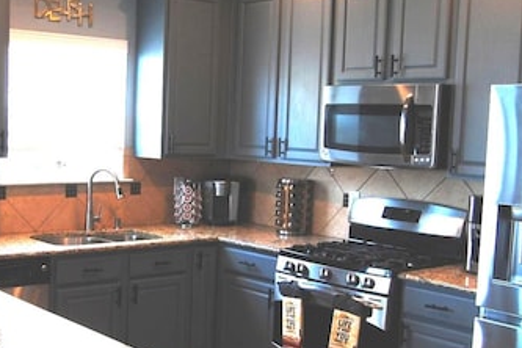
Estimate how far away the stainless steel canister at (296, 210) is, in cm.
469.5
